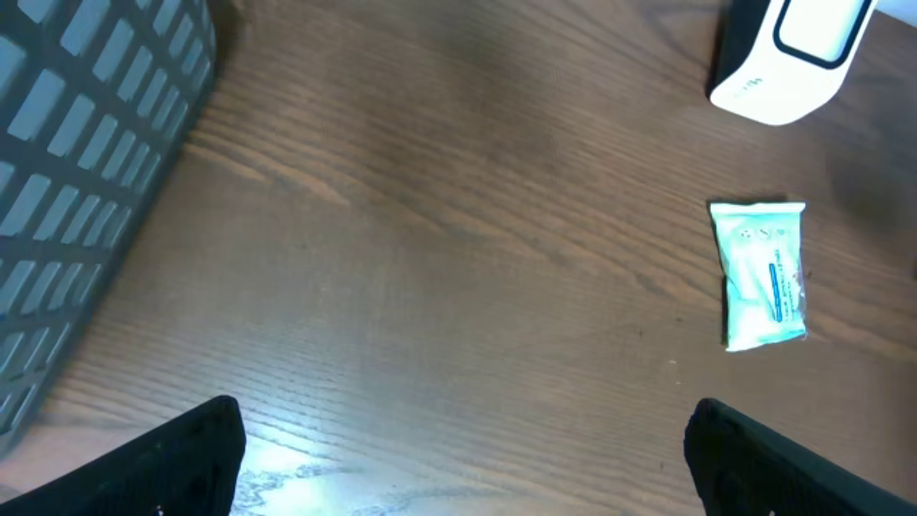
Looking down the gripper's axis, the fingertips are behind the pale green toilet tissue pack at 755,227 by 33 centimeters.
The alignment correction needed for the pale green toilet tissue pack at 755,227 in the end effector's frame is 27 centimeters right and 9 centimeters down.
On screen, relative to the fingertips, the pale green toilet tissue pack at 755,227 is higher.
